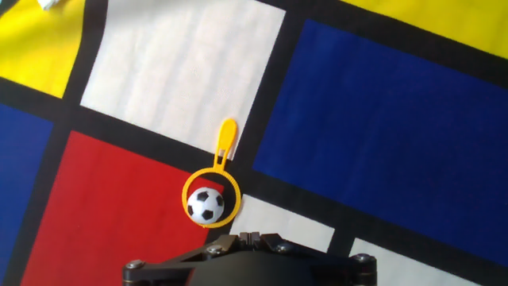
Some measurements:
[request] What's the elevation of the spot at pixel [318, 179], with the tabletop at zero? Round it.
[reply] 0 centimetres
